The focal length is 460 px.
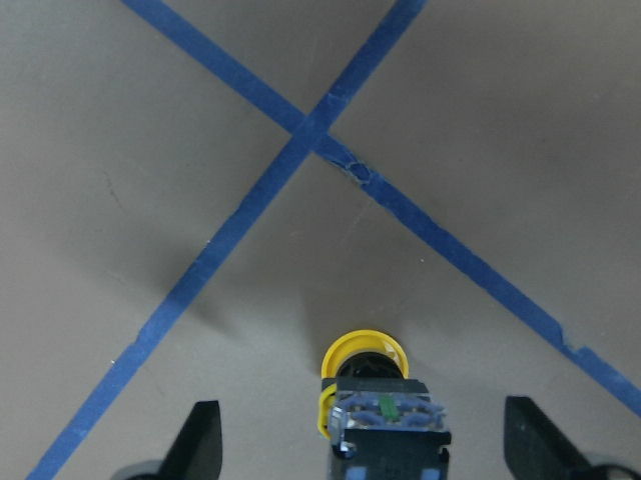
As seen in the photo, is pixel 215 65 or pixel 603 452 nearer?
pixel 215 65

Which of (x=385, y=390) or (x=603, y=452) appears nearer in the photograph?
(x=385, y=390)

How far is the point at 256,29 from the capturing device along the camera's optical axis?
0.186 m

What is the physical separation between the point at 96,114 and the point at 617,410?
0.881 feet

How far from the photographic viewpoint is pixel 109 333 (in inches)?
7.99

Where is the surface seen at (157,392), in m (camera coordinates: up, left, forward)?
(-0.068, 0.074, 0.208)

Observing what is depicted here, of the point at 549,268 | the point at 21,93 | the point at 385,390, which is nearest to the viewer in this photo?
the point at 385,390

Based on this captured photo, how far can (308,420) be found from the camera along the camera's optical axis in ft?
0.701

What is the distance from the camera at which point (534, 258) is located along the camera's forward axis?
206 mm

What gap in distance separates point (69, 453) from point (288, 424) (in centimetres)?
10.0

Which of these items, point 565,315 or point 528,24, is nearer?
point 528,24

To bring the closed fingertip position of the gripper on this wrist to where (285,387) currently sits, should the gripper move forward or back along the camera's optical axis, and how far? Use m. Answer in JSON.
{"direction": "forward", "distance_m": 0.050}

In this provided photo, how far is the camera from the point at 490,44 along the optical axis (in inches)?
7.53

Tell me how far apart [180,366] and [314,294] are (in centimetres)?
6.8

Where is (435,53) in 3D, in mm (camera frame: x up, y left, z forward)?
(78, -46, 191)

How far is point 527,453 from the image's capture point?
0.128 metres

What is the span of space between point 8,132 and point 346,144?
138 millimetres

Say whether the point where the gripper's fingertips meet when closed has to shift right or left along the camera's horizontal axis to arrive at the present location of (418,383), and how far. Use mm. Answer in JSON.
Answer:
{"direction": "right", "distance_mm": 21}

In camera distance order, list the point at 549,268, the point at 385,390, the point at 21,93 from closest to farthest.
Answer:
the point at 385,390
the point at 21,93
the point at 549,268

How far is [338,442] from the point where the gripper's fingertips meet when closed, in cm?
2.0

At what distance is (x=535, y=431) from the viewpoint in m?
0.122

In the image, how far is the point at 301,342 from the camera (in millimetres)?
208

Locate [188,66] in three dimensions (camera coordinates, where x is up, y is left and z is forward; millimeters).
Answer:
(71, 54, 188)

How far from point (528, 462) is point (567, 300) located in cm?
10.4

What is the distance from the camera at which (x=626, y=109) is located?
19.8cm

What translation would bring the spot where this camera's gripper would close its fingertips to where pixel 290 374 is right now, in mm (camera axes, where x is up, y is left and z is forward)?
(-2, 27, 49)

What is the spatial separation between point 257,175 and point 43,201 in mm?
90
